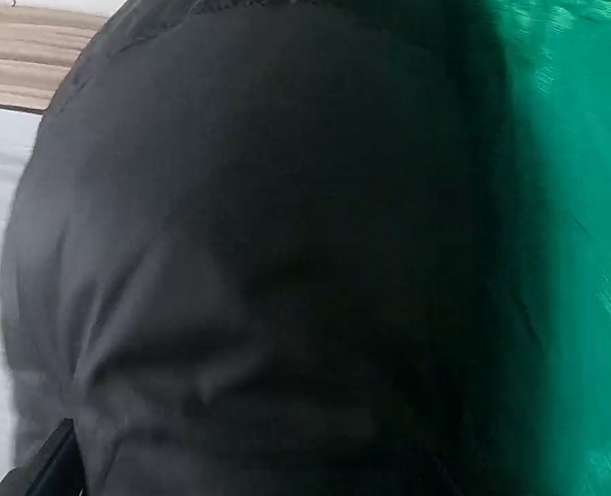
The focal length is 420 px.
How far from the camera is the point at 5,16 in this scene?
172.6cm

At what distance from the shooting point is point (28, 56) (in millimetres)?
1757

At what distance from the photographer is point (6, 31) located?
1.72 meters

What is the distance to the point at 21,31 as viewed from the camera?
1757mm

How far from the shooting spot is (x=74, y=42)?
188.2cm
